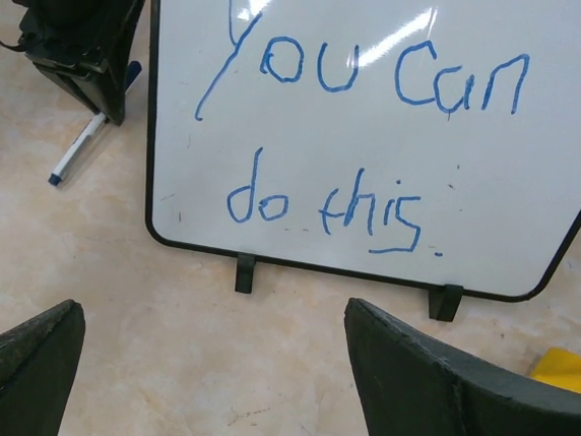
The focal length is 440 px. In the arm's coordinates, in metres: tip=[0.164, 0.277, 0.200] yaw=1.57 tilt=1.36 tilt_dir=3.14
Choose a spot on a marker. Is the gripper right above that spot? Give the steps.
Marker: at (66, 158)
Spot straight below the gripper: (208, 400)
Offset right in the image ≈ -0.129 m
Offset up in the image ≈ 0.197 m
Image right, in the arm's axes = (cos(yaw), sin(yaw)) = (cos(1.57), sin(1.57)) = (0.001, 1.000)
Image up, in the arm's axes = (-sin(yaw), cos(yaw)) = (-1.000, 0.001)
Move = offset right · image right + offset up · image up = -0.129 · (0.001, 1.000) + 0.197 · (-1.000, 0.001) = (-0.197, -0.129) m
Goal = tip + move = (0.164, 0.277) + (-0.197, -0.129) = (-0.033, 0.148) m
Length of the move = √((-0.197)² + (-0.129)²) = 0.235 m
Lined up (within 0.02 m)? 0.235 ≥ 0.02, so no
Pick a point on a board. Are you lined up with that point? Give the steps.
Board: at (389, 136)
Spot straight below the gripper: (208, 400)
Offset right in the image ≈ 0.111 m
Offset up in the image ≈ 0.142 m
Image right, in the arm's axes = (cos(yaw), sin(yaw)) = (cos(1.57), sin(1.57)) = (0.001, 1.000)
Image up, in the arm's axes = (-sin(yaw), cos(yaw)) = (-1.000, 0.001)
Move = offset right · image right + offset up · image up = 0.111 · (0.001, 1.000) + 0.142 · (-1.000, 0.001) = (-0.142, 0.111) m
Goal = tip + move = (0.164, 0.277) + (-0.142, 0.111) = (0.022, 0.388) m
Length of the move = √((-0.142)² + 0.111²) = 0.180 m
Lined up (within 0.02 m)? 0.180 ≥ 0.02, so no
